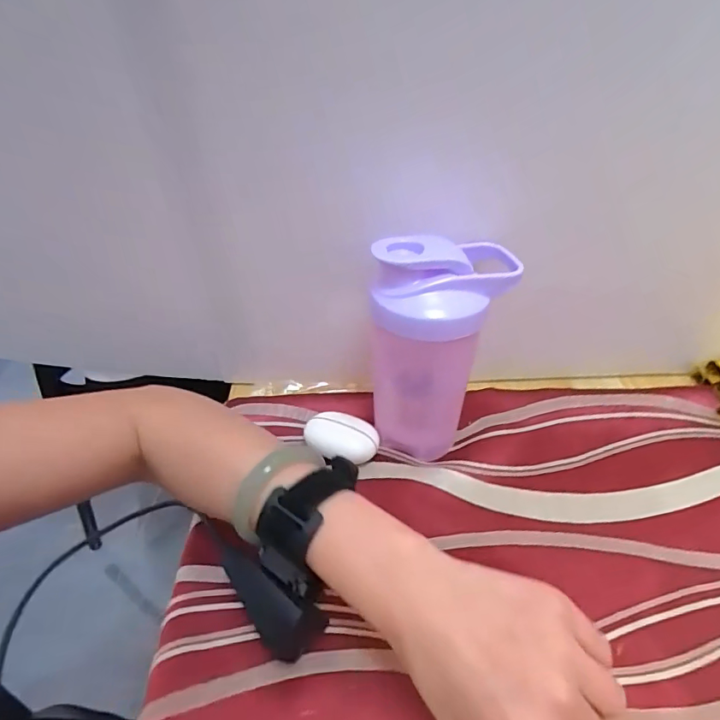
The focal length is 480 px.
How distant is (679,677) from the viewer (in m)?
0.279

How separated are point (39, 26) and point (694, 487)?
1.993 feet

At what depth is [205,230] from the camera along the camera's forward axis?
493 millimetres

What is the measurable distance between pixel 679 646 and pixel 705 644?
0.016 meters

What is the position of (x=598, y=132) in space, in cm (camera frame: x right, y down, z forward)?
(16.2, -15.5, 32.7)

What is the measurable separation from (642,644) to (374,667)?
0.164m

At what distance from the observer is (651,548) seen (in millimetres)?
344

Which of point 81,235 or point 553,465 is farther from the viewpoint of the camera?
point 81,235

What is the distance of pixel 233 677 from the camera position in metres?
0.278

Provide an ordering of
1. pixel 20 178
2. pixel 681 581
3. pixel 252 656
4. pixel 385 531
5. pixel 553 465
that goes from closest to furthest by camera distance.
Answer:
pixel 385 531 < pixel 252 656 < pixel 681 581 < pixel 553 465 < pixel 20 178

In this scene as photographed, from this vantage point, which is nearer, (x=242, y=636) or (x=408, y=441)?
(x=242, y=636)

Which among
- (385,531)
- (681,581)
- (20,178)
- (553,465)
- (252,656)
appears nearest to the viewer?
(385,531)

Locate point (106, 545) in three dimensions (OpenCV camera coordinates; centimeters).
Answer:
(-60.7, 44.6, 115.6)

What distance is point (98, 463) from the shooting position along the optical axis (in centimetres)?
28.7

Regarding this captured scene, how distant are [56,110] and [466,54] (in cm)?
36.6

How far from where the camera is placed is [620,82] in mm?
292

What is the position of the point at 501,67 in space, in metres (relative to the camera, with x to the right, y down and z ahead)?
(0.070, -0.144, 0.237)

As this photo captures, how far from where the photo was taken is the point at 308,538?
25.9cm

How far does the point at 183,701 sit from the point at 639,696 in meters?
0.256

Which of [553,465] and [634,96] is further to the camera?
[553,465]

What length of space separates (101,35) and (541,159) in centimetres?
31.2

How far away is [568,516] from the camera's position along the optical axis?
0.365 m

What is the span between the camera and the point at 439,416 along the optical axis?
1.291 feet
